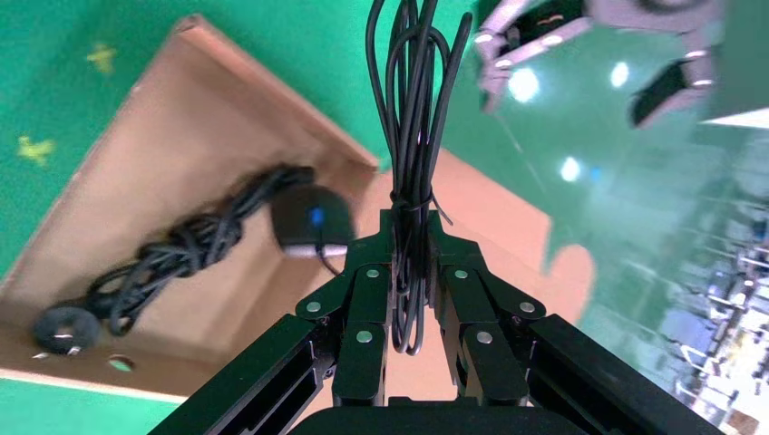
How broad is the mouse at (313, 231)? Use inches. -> 2.3 inches.
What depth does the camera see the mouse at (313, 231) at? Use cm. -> 29.4 centimeters.
